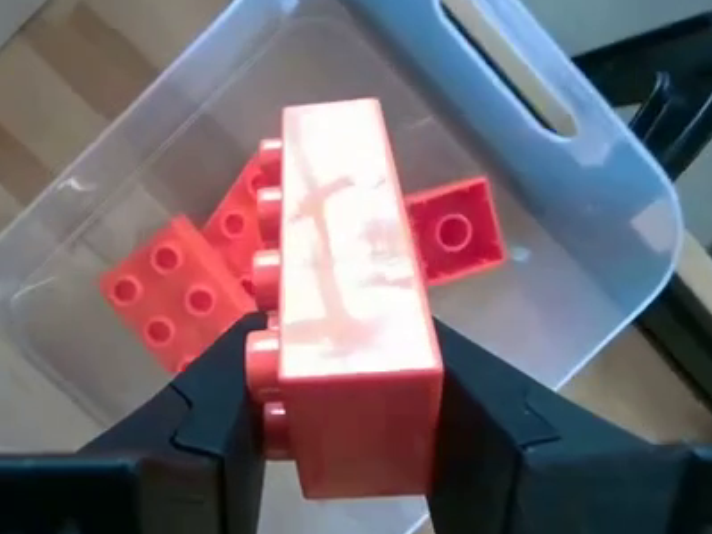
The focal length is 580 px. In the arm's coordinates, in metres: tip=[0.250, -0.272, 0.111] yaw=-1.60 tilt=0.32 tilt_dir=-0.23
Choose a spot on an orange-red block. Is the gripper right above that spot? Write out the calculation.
Orange-red block: pixel (336, 272)
Where the gripper would land: (337, 336)
Offset right in the image ≈ -0.004 m
Offset up in the image ≈ 0.014 m
Image right, in the arm's axes = (cos(yaw), sin(yaw)) = (cos(-1.60), sin(-1.60)) = (-0.029, -1.000)
Image up, in the arm's axes = (-sin(yaw), cos(yaw)) = (1.000, -0.029)
Move = offset right * image right + offset up * image up = -0.004 * (-0.029, -1.000) + 0.014 * (1.000, -0.029) = (0.014, 0.004) m
Target = tip + move = (0.250, -0.272) + (0.014, 0.004) = (0.264, -0.268) m
Distance to move = sqrt(0.014^2 + 0.004^2) = 0.015 m
Lined up (within 0.02 m)? 0.015 < 0.02, so yes
